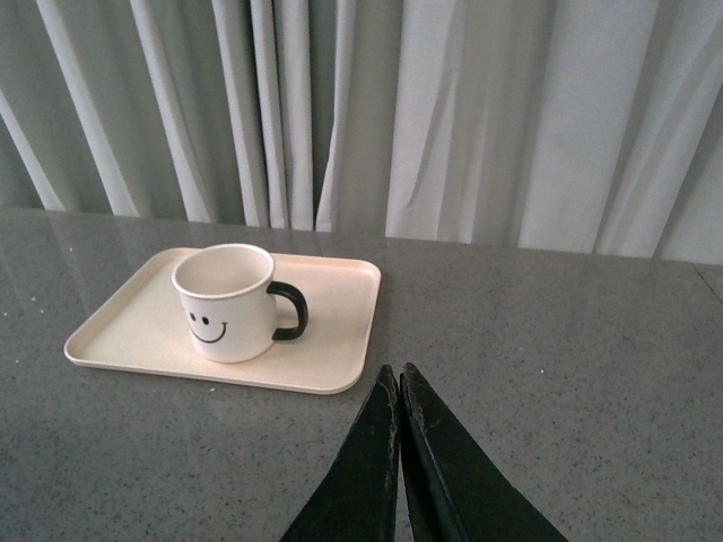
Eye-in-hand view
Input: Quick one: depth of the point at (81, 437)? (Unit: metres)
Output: Roughly 0.371 metres
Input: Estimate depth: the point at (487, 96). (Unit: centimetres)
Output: Roughly 52.7 centimetres
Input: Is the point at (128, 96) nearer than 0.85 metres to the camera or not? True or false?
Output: True
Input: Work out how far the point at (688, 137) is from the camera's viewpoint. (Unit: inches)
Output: Roughly 19.4 inches
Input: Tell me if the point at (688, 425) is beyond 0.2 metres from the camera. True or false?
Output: True
